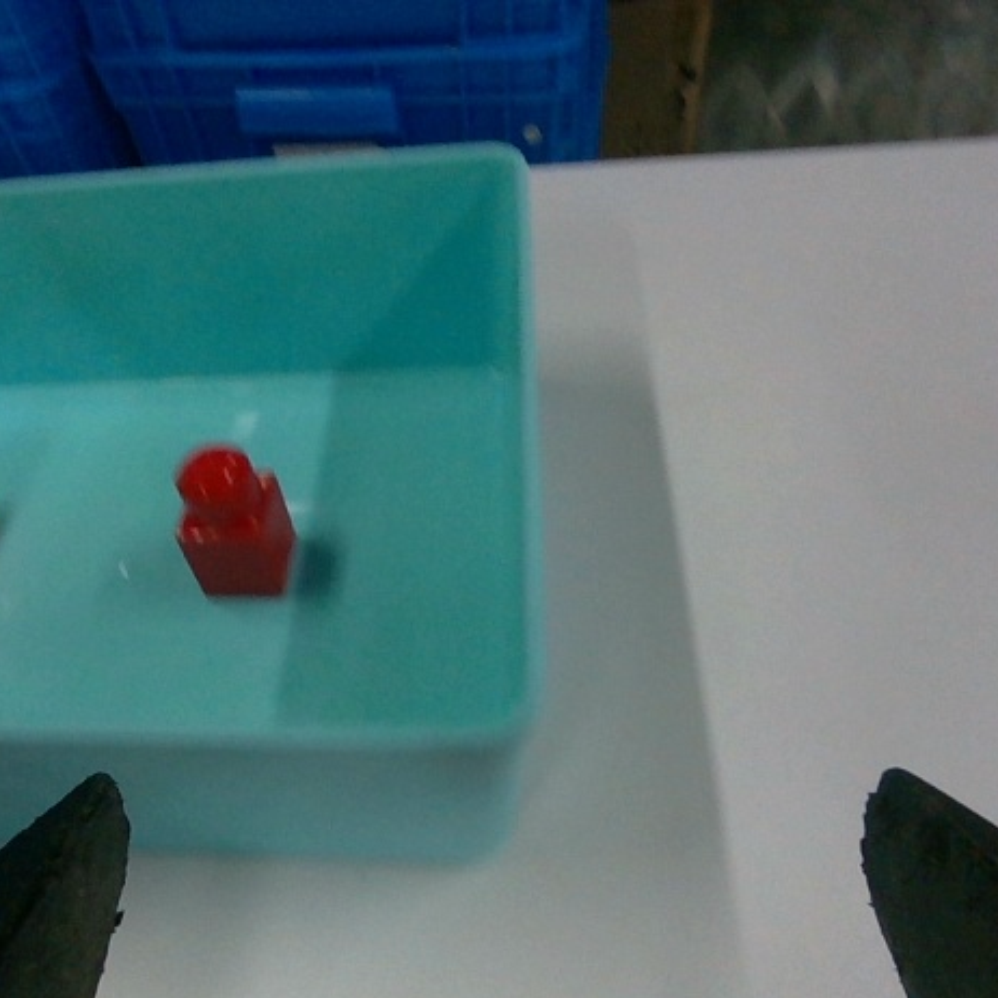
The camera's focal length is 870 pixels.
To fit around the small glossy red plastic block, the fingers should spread 3.9 cm.
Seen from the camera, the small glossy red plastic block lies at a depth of 29.8 cm.
